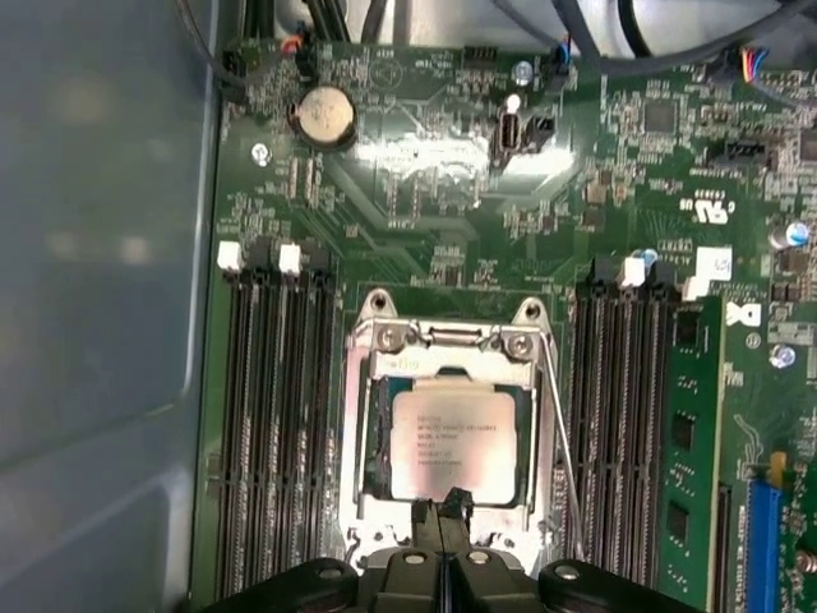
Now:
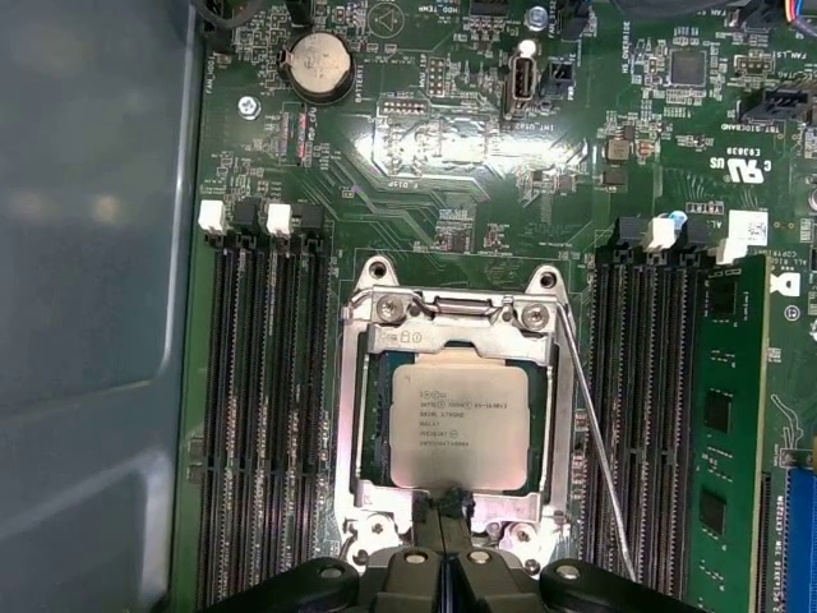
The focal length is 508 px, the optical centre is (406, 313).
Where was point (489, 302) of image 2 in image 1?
[479, 332]
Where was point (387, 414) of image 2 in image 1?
[387, 434]
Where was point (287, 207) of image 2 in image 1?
[298, 248]
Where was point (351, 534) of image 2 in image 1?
[354, 541]
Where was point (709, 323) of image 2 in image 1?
[676, 353]
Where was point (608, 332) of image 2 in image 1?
[586, 359]
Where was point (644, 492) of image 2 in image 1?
[619, 503]
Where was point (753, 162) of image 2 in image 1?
[719, 204]
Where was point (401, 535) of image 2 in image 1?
[399, 542]
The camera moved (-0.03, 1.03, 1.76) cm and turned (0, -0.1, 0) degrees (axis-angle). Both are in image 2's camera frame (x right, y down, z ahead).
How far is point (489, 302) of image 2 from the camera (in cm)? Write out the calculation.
In image 1: (479, 332)
Lens distortion: small
With the camera's turn undone = (479, 332) rotated by (0, 0.1, 0) degrees = (480, 332)
Parallax in y = 332 − 302 = 30 px
Pixels from centre = 332 − 313 = 19 px
Depth = (focal length × move down − pixels from centre × move ahead) ÷ parallax = (508 × 1.03 − 19 × 1.76) ÷ 30 = (523.24 − 33.44) ÷ 30 = 489.8 ÷ 30 = 16.3 cm
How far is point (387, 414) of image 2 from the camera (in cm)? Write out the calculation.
In image 1: (387, 434)
Lens distortion: small
With the camera's turn undone = (387, 434) rotated by (0, 0.1, 0) degrees = (388, 434)
Parallax in y = 434 − 414 = 20 px
Pixels from centre = 434 − 313 = 121 px
Depth = (focal length × move down − pixels from centre × move ahead) ÷ parallax = (508 × 1.03 − 121 × 1.76) ÷ 20 = (523.24 − 212.96) ÷ 20 = 310.28 ÷ 20 = 15.5 cm
